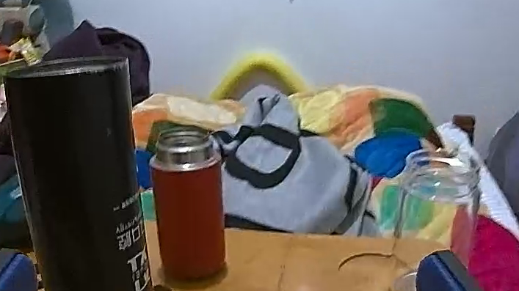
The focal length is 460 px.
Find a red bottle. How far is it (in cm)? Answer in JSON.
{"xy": [186, 166], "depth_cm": 35.7}
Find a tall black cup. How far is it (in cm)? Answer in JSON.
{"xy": [67, 107], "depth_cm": 18.9}
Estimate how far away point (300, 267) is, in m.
0.396
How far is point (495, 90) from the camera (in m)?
1.667
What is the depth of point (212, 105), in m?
1.181
